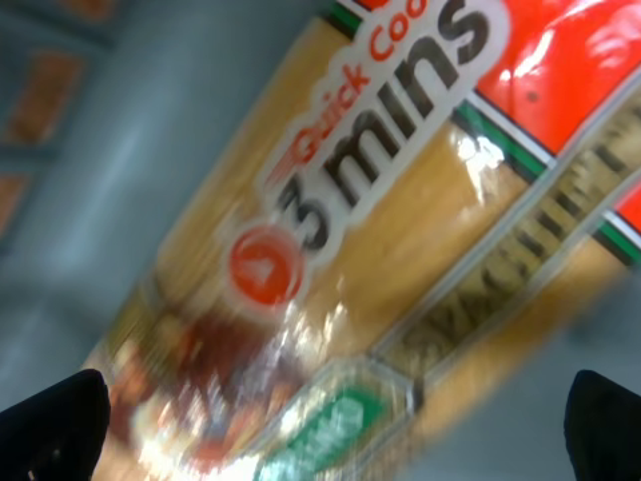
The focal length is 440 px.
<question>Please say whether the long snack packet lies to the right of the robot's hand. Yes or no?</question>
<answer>Yes.</answer>
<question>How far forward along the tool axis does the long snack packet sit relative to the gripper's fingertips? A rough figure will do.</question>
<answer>About 13 millimeters.</answer>
